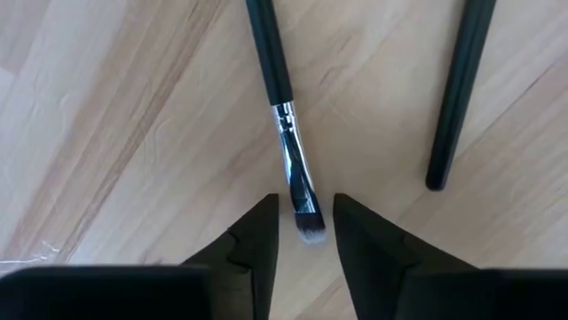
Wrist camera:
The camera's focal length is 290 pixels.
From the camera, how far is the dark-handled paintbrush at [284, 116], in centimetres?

9.3

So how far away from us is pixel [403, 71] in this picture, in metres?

0.087

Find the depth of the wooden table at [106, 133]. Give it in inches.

3.9

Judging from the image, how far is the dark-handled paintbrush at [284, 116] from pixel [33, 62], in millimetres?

84

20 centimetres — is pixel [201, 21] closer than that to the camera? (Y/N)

Y

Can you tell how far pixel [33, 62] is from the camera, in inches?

3.7

